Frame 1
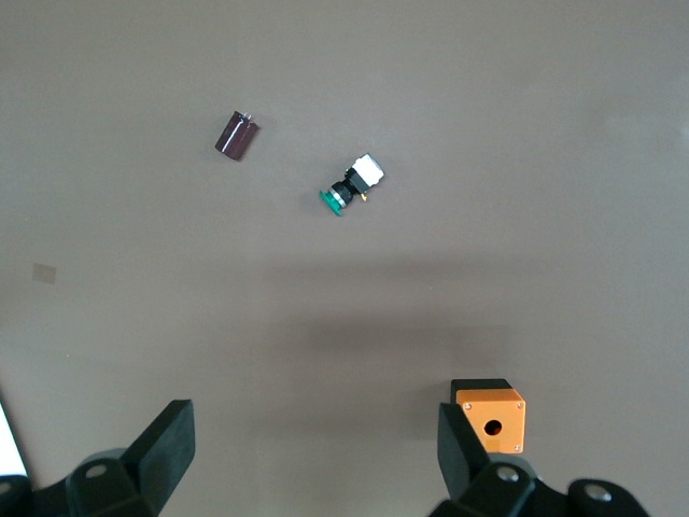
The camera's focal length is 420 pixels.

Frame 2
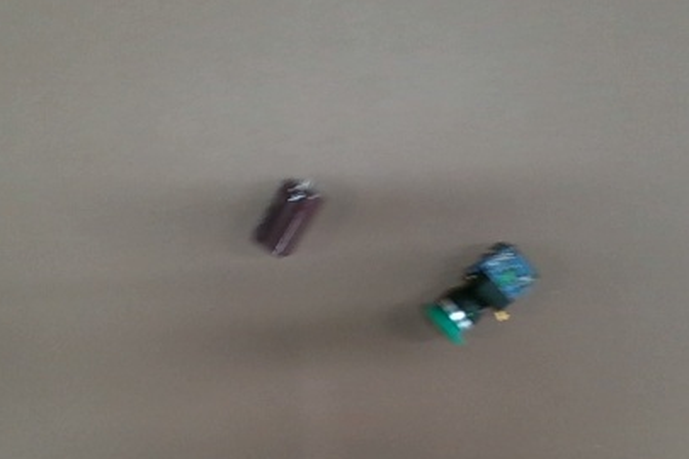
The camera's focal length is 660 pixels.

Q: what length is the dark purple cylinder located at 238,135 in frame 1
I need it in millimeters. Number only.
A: 54
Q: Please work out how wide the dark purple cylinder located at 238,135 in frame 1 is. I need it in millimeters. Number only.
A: 33
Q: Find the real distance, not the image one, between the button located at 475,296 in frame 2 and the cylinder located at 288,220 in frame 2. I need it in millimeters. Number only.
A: 146
